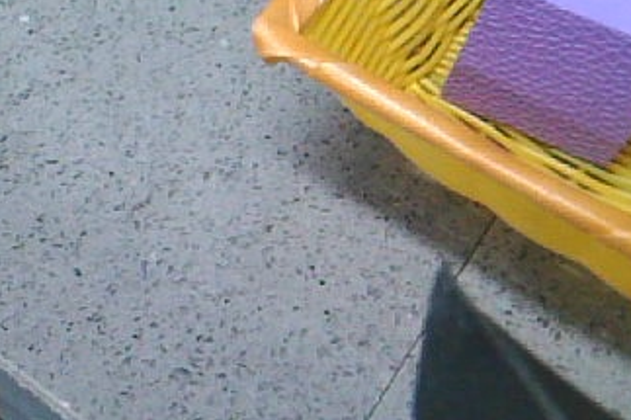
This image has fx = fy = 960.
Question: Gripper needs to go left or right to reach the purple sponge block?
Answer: right

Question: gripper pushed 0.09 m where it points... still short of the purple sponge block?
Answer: yes

